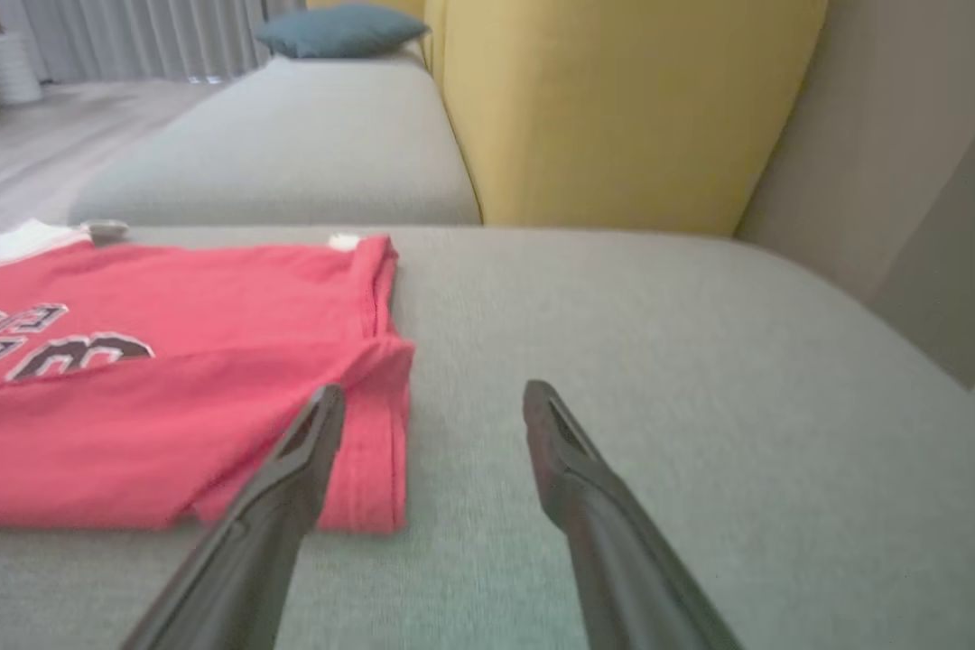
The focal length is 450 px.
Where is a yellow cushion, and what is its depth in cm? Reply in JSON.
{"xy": [621, 97], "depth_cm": 44.4}
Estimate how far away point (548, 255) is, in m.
0.363
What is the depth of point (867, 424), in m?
0.230
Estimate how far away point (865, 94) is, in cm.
40.1
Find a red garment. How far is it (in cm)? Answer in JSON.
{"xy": [79, 441], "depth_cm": 18.6}
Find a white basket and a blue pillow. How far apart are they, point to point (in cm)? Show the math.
White basket: at (12, 78), depth ≈ 243.7 cm
Blue pillow: at (348, 30), depth ≈ 139.7 cm
Offset across the image ≈ 223.4 cm
Depth offset = 243.7 - 139.7 = 104.0 cm
Straight-line distance = sqrt(offset across the image^2 + depth offset^2) = sqrt(223.4^2 + 104.0^2) = 246.4 cm
